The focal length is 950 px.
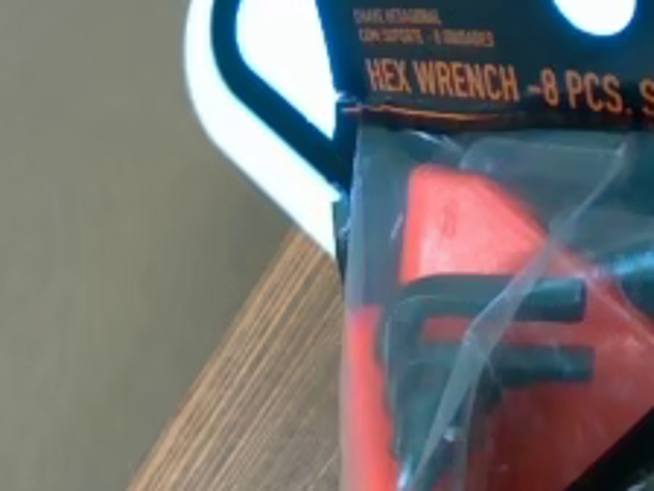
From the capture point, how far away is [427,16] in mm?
95

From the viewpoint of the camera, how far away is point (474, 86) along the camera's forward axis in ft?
0.312

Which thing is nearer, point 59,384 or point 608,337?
point 608,337

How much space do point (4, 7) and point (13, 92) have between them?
20 mm

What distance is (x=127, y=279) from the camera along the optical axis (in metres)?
0.277

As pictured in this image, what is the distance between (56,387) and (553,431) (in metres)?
0.230

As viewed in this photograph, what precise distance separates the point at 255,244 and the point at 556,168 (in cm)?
20.3

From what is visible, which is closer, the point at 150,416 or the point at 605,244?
the point at 605,244

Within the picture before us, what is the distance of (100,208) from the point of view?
10.28 inches

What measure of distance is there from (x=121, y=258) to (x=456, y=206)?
0.630ft

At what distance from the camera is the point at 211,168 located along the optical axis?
269 millimetres

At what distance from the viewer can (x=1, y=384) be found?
0.277 metres

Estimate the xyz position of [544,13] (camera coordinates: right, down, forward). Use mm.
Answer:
(20, -21, 86)

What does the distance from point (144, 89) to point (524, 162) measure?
0.173 meters

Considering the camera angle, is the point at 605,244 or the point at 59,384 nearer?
the point at 605,244

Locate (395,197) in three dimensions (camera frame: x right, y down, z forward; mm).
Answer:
(7, -5, 100)

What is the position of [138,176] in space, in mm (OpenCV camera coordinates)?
(-49, -18, 260)

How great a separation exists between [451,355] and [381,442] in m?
0.010

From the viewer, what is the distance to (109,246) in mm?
268

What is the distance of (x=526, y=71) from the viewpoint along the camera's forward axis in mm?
90

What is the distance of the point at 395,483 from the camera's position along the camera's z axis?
0.276 feet
